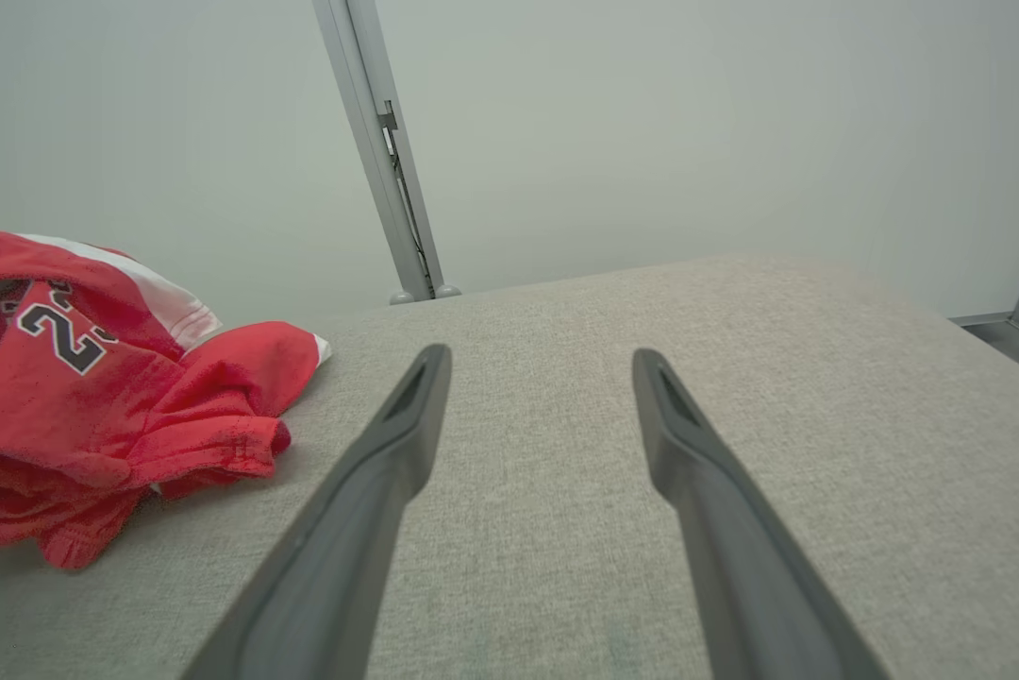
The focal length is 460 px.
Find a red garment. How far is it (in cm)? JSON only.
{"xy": [98, 412], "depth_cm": 19.1}
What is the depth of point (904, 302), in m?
0.304
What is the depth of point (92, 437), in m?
0.188
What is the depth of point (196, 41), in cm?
50.4
